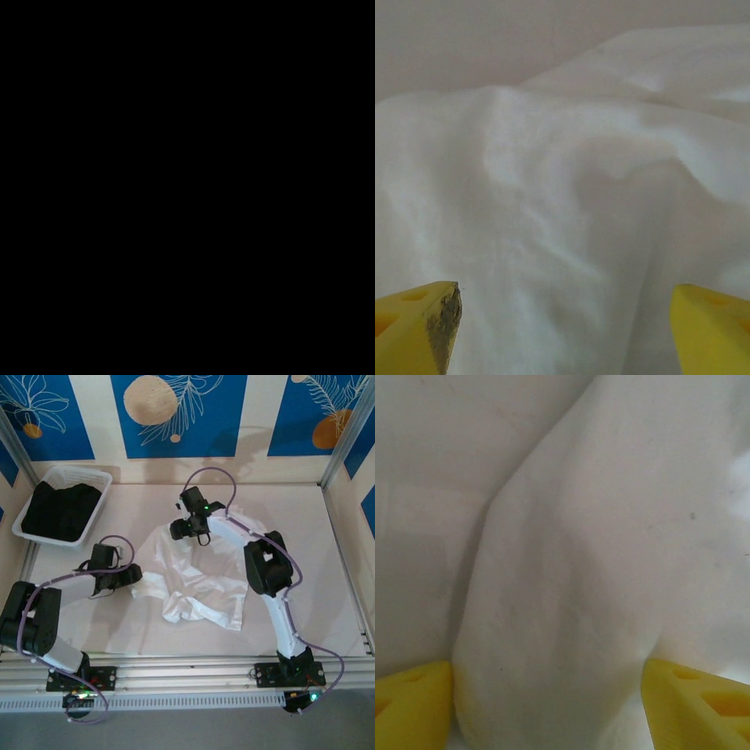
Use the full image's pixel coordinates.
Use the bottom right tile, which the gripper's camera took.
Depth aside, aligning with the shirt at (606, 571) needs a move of 1.9 centimeters right and 2.6 centimeters up.
